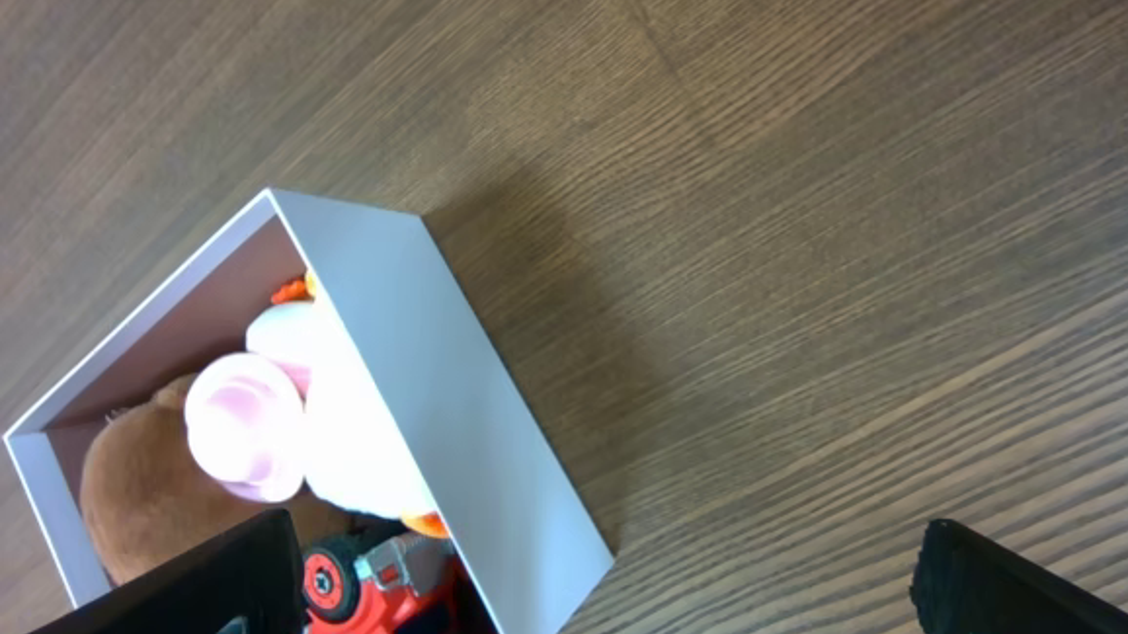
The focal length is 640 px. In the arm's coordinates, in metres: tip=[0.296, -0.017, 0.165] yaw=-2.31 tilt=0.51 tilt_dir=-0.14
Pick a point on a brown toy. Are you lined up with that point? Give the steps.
Brown toy: pixel (159, 506)
Spot straight below the gripper: (749, 387)
Gap right in the image ≈ -0.237 m
Gap up in the image ≈ -0.052 m
Image right, in the arm's axes = (cos(yaw), sin(yaw)) = (cos(-2.31), sin(-2.31)) = (-0.674, -0.739)
Image up, in the arm's axes = (-sin(yaw), cos(yaw)) = (0.739, -0.674)
Move = gap right × image right + gap up × image up = -0.237 × (-0.674, -0.739) + (-0.052) × (0.739, -0.674) = (0.121, 0.210) m
Goal = tip + move = (0.296, -0.017) + (0.121, 0.210) = (0.417, 0.193) m
Distance to move = √(0.121² + 0.210²) = 0.242 m
Lined up (within 0.02 m)? 0.242 ≥ 0.02, so no
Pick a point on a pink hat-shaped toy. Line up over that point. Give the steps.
Pink hat-shaped toy: pixel (244, 402)
Spot straight below the gripper: (749, 387)
Gap right in the image ≈ -0.204 m
Gap up in the image ≈ -0.008 m
Image right, in the arm's axes = (cos(yaw), sin(yaw)) = (cos(-2.31), sin(-2.31)) = (-0.674, -0.739)
Image up, in the arm's axes = (-sin(yaw), cos(yaw)) = (0.739, -0.674)
Move = gap right × image right + gap up × image up = -0.204 × (-0.674, -0.739) + (-0.008) × (0.739, -0.674) = (0.132, 0.156) m
Goal = tip + move = (0.296, -0.017) + (0.132, 0.156) = (0.428, 0.139) m
Distance to move = √(0.132² + 0.156²) = 0.204 m
Lined up before the move (within 0.02 m)? 0.204 ≥ 0.02, so no
